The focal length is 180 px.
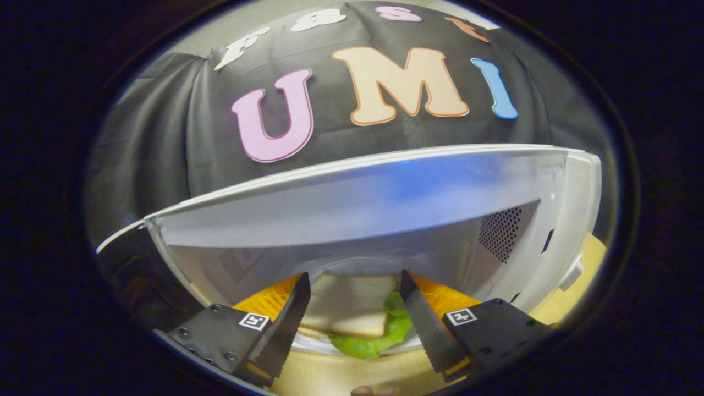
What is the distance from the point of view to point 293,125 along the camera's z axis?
1.393ft

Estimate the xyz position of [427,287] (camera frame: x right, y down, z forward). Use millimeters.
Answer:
(54, 70, 106)

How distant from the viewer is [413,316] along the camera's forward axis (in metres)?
0.10

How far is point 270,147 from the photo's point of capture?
442mm

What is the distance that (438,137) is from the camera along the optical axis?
1.384 feet

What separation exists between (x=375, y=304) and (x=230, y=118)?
0.67 meters

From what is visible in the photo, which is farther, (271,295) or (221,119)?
(221,119)

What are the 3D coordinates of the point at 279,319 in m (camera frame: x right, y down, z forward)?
(-0.040, 0.072, 0.069)

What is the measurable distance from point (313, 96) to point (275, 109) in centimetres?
12.0

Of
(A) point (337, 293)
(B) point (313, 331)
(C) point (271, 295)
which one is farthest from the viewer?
(A) point (337, 293)

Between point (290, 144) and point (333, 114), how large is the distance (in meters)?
0.15

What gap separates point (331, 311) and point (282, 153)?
44.5 centimetres

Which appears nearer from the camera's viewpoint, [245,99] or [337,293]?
[337,293]

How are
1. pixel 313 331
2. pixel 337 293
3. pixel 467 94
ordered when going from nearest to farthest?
pixel 313 331, pixel 337 293, pixel 467 94

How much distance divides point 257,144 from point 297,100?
186 millimetres

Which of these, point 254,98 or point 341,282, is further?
point 254,98

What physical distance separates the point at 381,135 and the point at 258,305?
0.46 meters

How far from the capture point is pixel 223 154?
1.463ft

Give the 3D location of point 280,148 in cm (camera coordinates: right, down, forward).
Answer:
(-20.4, -17.1, 44.4)

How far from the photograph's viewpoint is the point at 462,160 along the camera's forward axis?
0.06 meters

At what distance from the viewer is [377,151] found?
44.4 cm

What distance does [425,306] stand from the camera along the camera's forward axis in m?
0.08

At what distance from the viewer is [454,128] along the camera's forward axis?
0.41 meters
